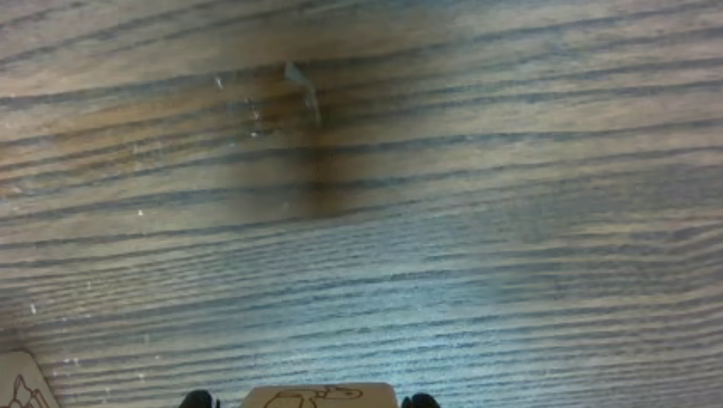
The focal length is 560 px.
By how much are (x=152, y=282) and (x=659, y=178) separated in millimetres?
144

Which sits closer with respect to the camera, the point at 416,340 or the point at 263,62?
the point at 263,62

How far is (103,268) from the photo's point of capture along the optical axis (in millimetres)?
157

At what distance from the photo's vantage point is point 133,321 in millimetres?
163

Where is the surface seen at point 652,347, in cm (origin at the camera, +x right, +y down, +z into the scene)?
(8.6, 4.3, 16.7)

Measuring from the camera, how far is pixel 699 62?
0.464ft

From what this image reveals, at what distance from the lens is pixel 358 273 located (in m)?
0.16

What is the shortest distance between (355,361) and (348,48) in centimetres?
9.1

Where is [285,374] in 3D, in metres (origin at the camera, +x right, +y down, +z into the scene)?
(-0.024, 0.053, 0.170)

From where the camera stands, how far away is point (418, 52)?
14.0 centimetres

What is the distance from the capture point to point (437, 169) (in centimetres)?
14.9

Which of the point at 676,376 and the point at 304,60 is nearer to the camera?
the point at 304,60

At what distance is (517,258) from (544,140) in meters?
0.03

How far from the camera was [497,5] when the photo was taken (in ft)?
0.45

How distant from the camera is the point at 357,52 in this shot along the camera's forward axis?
0.458 feet

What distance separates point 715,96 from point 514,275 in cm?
6.8

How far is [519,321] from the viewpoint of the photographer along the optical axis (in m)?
0.16

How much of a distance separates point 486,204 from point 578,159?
1.03 inches

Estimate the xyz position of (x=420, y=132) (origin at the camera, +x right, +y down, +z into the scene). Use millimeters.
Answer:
(15, -19, 146)

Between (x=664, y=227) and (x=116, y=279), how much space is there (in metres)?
0.16

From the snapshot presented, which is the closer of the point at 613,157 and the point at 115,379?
the point at 613,157
